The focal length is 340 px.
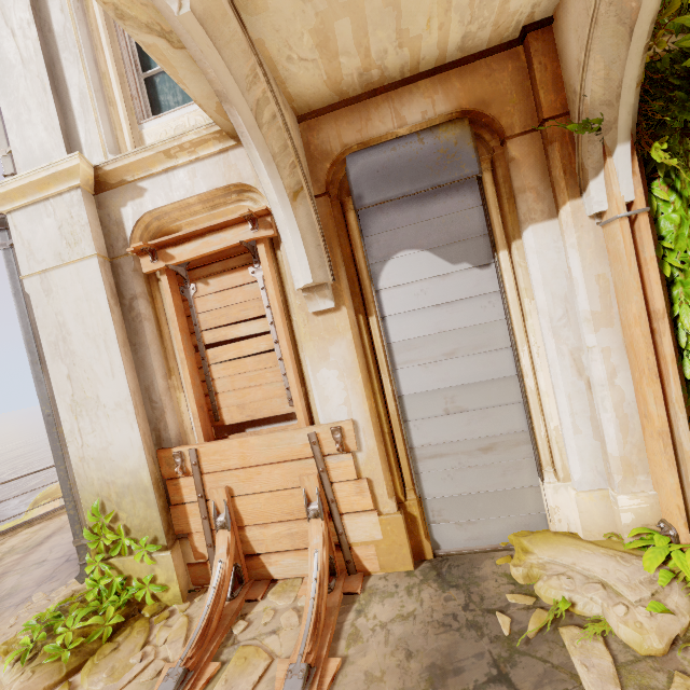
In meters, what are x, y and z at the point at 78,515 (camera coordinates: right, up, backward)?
(-3.16, -2.02, -4.08)

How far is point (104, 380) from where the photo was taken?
3686 mm

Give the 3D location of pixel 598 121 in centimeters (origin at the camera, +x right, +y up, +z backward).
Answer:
(184, 162, -250)

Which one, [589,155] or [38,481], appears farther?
[38,481]

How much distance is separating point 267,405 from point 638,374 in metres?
3.42

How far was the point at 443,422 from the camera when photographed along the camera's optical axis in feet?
11.5

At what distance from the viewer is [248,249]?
3.59 metres

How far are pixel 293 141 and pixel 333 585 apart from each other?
404 centimetres

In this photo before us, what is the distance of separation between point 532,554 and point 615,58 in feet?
12.7

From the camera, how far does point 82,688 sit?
9.58ft

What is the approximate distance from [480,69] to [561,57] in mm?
618

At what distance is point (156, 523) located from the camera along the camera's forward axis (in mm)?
3695

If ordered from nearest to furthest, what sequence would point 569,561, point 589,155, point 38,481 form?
point 589,155 → point 569,561 → point 38,481

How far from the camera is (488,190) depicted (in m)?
3.23

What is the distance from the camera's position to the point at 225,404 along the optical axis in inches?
155

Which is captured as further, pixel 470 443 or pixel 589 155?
pixel 470 443

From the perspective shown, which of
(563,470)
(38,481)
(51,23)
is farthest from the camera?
(38,481)

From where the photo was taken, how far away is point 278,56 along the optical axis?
2.59m

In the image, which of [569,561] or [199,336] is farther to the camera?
[199,336]

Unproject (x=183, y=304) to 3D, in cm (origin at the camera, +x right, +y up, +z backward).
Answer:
(-184, 46, -393)

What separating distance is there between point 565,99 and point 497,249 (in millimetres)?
1248

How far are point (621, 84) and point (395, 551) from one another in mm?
4235

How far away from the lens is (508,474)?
3.42 metres
